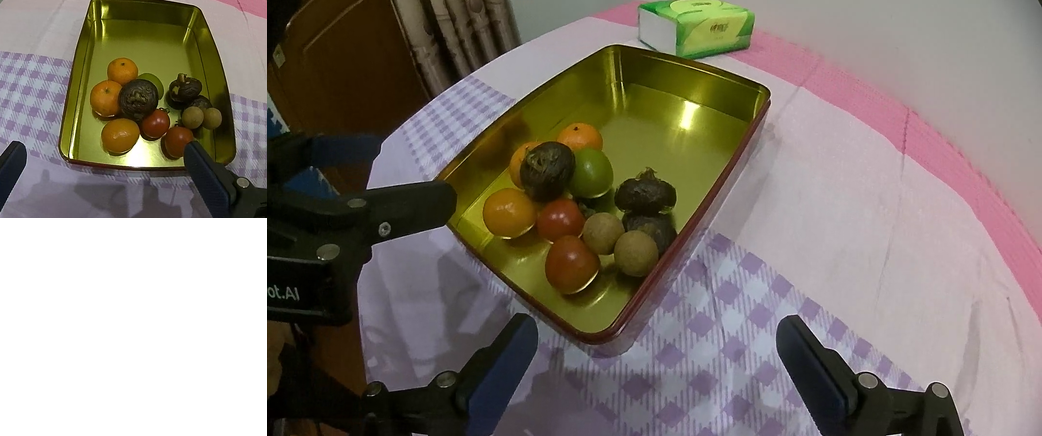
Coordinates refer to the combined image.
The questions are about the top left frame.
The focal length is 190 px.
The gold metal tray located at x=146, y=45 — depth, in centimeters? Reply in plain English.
Relative to the camera, the gold metal tray located at x=146, y=45 sits at a depth of 27cm.

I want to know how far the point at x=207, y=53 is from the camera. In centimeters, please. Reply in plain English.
The camera is separated from the point at x=207, y=53 by 25cm.

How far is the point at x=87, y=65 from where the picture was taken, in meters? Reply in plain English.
The estimated depth of the point at x=87, y=65 from the camera is 0.25m.

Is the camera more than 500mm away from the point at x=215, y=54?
no

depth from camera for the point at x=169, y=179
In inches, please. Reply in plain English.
The camera is separated from the point at x=169, y=179 by 8in.

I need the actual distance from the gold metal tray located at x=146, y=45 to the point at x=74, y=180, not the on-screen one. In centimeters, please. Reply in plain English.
The gold metal tray located at x=146, y=45 and the point at x=74, y=180 sit about 21cm from each other.

